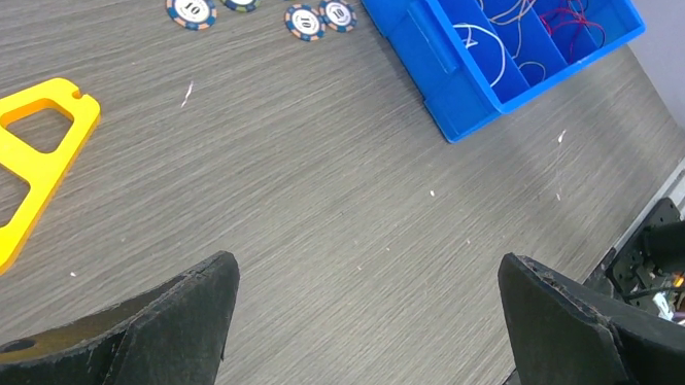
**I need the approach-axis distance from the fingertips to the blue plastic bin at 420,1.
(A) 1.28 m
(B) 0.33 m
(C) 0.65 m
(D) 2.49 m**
B

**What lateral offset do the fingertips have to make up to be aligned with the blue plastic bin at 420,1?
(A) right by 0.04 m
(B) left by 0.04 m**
A

